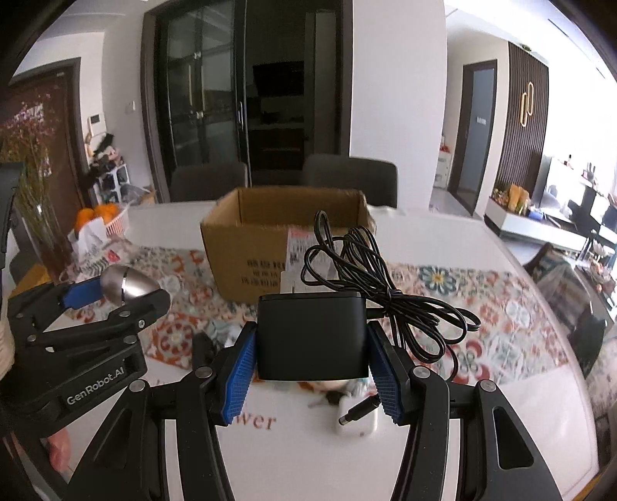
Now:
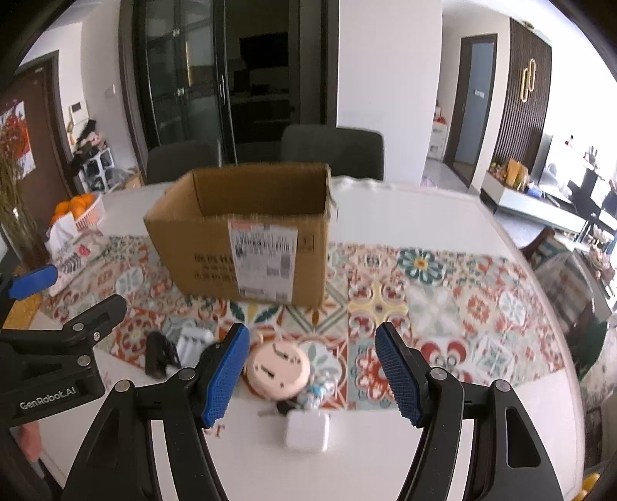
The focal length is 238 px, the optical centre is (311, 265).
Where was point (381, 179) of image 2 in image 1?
[395, 207]
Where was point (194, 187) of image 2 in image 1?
[238, 202]
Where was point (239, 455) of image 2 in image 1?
[291, 445]
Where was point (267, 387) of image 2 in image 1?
hidden
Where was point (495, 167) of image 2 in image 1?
[497, 193]
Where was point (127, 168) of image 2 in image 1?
[143, 186]
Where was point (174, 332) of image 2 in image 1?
[219, 335]
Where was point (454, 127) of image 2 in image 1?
[457, 155]
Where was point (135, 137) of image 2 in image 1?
[152, 156]
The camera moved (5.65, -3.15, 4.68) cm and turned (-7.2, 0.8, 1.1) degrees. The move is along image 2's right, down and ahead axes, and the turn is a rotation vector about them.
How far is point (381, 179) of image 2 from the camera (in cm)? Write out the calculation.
In image 1: (395, 207)
Lens distortion: too large to triangulate
Depth ≈ 76.4 cm
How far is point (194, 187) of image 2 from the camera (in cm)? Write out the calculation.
In image 1: (238, 202)
Lens distortion: too large to triangulate
Depth ≈ 35.8 cm
